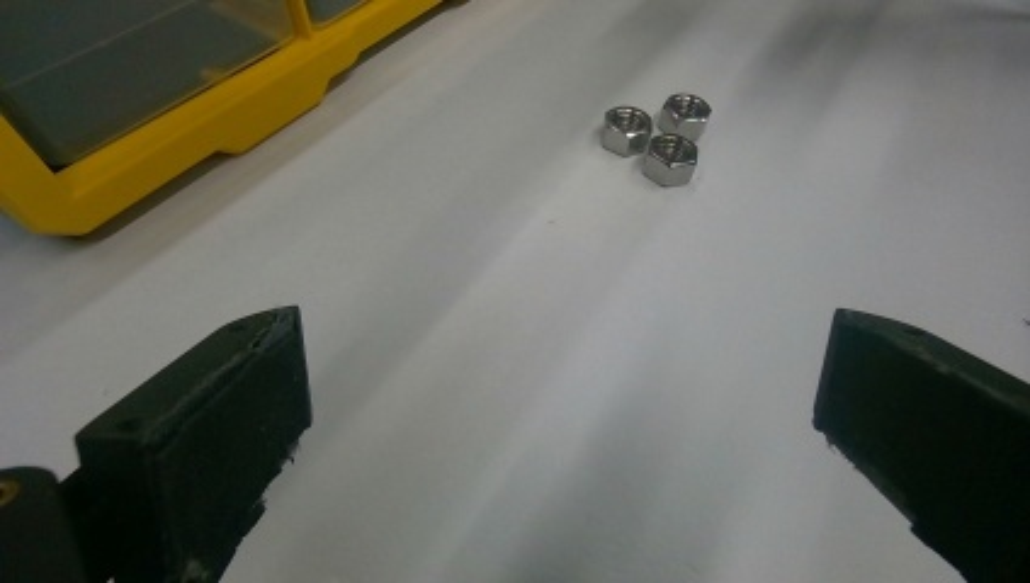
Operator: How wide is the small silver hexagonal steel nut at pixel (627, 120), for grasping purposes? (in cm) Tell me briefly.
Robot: Approximately 2.1 cm.
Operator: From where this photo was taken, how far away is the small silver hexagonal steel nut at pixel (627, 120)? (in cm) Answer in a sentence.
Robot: It's 23.9 cm away.
